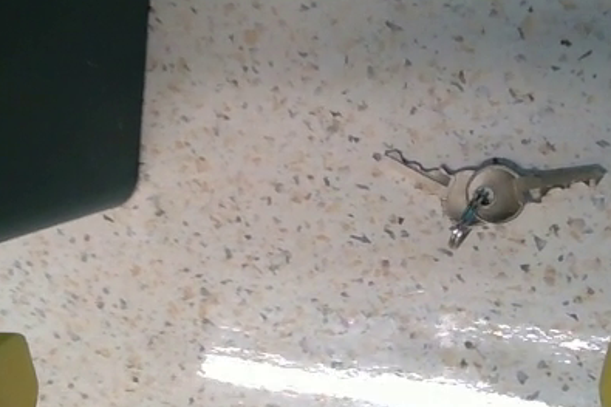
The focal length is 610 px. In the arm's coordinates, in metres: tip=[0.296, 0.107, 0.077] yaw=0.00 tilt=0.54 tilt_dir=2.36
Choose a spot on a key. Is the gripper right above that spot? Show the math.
Key: at (492, 191)
Spot straight below the gripper: (418, 249)
Error right in the image: about 0.018 m
Error up in the image: about 0.017 m
Image right, in the arm's axes = (cos(yaw), sin(yaw)) = (cos(0.00), sin(0.00)) = (1.000, 0.000)
Image up, in the arm's axes = (-sin(yaw), cos(yaw)) = (0.000, 1.000)
Move = error right * image right + error up * image up = 0.018 * (1.000, 0.000) + 0.017 * (0.000, 1.000) = (0.018, 0.017) m
New position = tip + move = (0.296, 0.107) + (0.018, 0.017) = (0.314, 0.124) m
Distance to move = sqrt(0.018^2 + 0.017^2) = 0.025 m
Lined up (within 0.02 m)? 0.025 >= 0.02, so no
